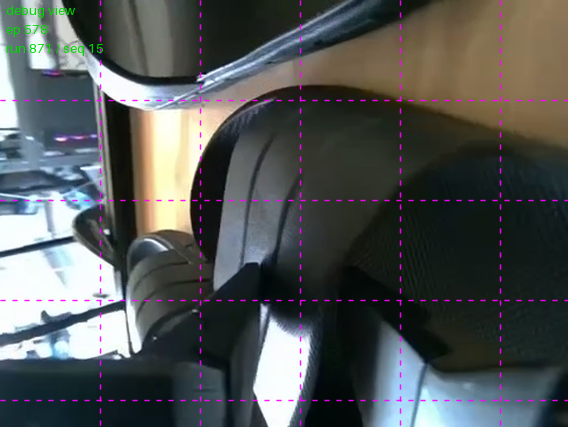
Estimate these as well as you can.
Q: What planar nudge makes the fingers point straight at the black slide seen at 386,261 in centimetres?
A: 2.2 to the right, then 0.7 up
